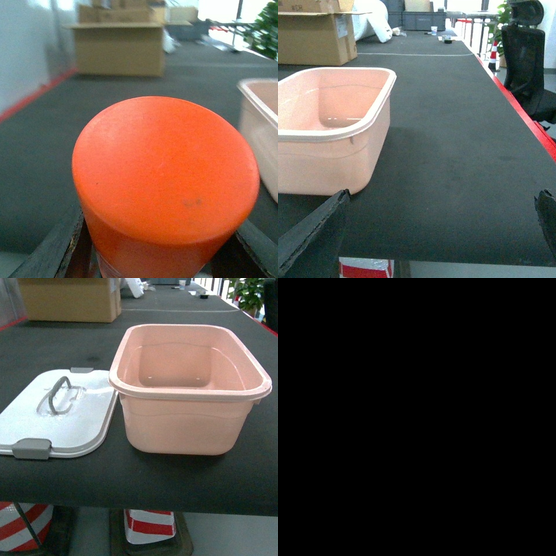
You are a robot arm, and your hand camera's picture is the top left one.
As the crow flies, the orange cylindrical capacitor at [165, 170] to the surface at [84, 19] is 132.4 centimeters.
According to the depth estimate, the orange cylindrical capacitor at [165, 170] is 6.0 centimeters from the camera.
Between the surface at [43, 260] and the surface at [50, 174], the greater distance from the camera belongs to the surface at [50, 174].
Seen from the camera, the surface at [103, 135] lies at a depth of 6.5 centimeters.
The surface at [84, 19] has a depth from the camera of 120.1 centimeters.
